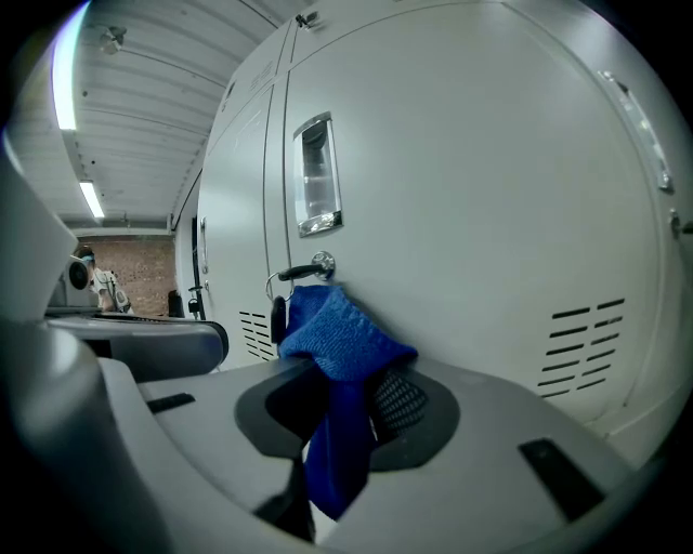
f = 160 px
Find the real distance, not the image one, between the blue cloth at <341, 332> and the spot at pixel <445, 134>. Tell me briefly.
About 125 mm, straight-line.
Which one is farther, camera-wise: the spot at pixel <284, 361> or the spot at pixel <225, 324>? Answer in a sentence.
My answer is the spot at pixel <225, 324>.
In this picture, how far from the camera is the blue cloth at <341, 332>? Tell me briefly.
Approximately 76 mm.
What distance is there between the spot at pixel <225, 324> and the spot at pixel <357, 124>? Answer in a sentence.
It comes to 311 mm.
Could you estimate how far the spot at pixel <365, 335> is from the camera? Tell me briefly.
Depth: 76 mm.
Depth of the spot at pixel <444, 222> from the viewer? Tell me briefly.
Somewhere near 77 mm.
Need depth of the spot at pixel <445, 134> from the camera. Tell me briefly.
Close to 69 mm.
